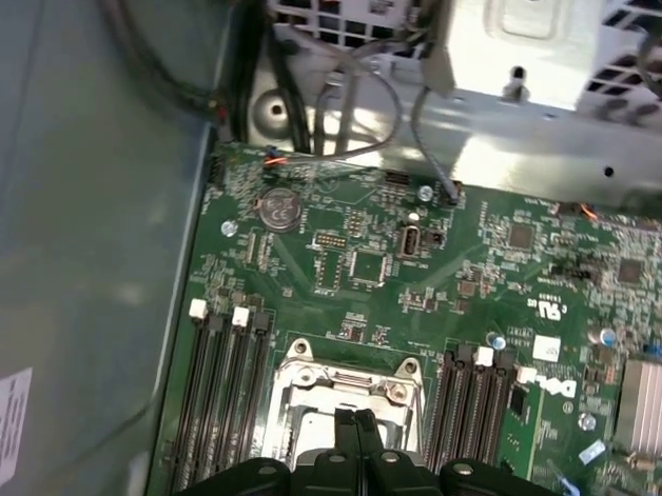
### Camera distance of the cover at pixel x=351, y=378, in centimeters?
20.2 cm

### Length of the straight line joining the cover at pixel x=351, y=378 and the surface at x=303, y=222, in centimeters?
8.1 cm

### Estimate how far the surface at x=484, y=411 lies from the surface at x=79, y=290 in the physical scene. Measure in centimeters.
18.4 cm

